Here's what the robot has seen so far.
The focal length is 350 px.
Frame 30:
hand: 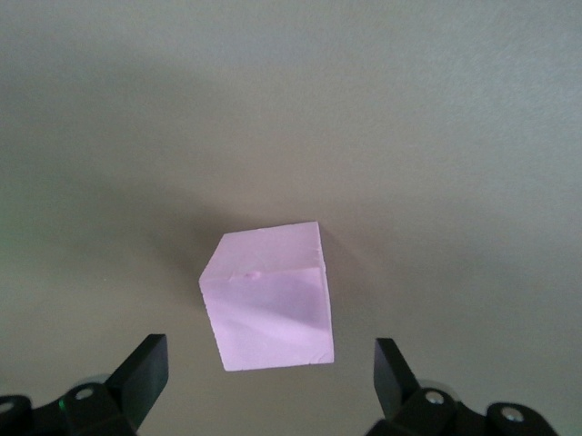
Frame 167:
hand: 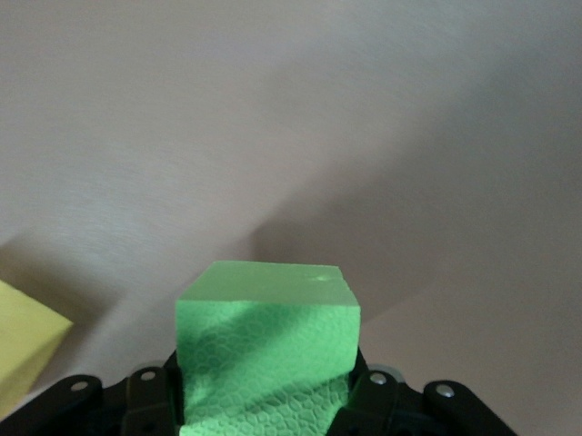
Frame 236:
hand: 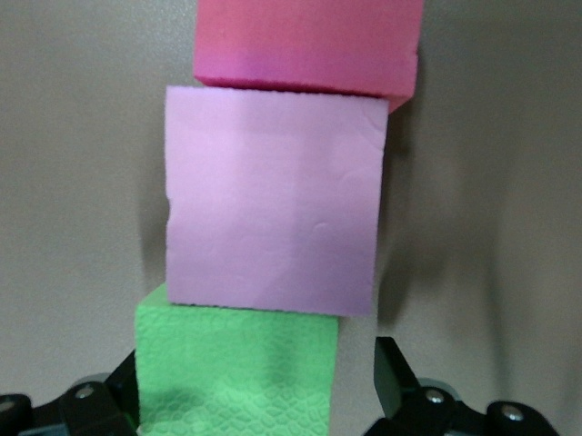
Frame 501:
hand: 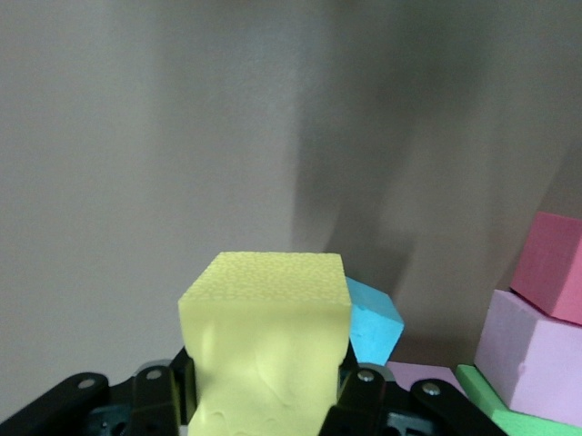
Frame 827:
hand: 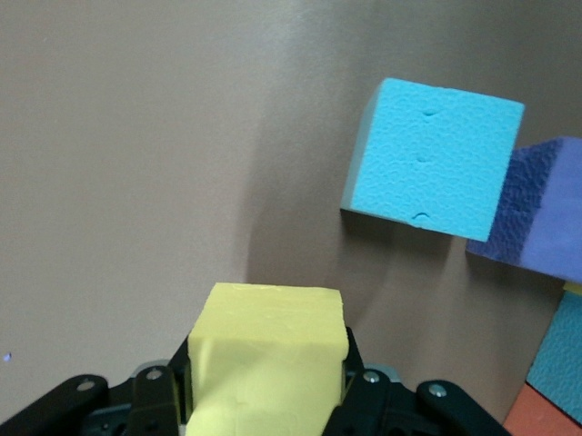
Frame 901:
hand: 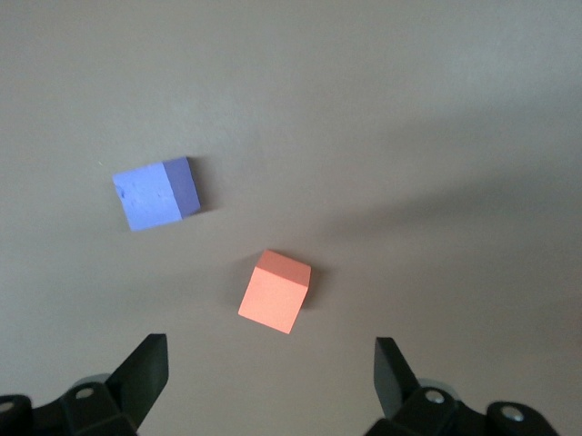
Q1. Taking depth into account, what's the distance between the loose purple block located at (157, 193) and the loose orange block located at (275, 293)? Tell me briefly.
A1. 15.8 centimeters

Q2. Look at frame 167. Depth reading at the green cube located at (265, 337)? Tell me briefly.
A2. Depth: 11.4 centimeters.

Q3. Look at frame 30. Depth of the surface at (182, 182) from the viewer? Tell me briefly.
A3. I'd estimate 21.7 centimeters.

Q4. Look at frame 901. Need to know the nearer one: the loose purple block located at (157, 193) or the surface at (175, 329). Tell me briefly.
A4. The loose purple block located at (157, 193).

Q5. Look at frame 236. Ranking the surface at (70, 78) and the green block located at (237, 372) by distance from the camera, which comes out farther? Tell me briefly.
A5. The surface at (70, 78) is farther.

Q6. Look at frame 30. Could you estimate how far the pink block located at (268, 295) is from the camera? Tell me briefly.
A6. Roughly 16.9 centimeters from the viewpoint.

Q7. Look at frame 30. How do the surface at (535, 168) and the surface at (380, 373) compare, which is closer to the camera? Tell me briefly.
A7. The nearer one is the surface at (380, 373).

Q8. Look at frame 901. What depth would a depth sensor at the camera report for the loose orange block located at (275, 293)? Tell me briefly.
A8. Its depth is about 36.8 centimeters.

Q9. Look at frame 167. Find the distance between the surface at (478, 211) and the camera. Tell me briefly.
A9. It's 19.8 centimeters away.

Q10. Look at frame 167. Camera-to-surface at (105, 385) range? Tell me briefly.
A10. Estimated at 21.4 centimeters.

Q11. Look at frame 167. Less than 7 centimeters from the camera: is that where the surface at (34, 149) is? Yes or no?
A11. no

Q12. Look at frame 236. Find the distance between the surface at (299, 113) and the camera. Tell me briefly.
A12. About 9.5 centimeters.

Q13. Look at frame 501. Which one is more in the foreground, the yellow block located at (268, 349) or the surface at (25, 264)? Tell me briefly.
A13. It's the yellow block located at (268, 349).

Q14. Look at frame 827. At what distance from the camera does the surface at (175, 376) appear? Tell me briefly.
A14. About 12.1 centimeters from the camera.

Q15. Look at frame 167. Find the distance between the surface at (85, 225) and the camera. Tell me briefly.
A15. Estimated at 19.2 centimeters.

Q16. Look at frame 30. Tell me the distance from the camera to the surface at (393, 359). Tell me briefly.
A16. Depth: 12.9 centimeters.

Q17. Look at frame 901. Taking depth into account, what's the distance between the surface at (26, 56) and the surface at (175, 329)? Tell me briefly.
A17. Best guess: 36.4 centimeters.

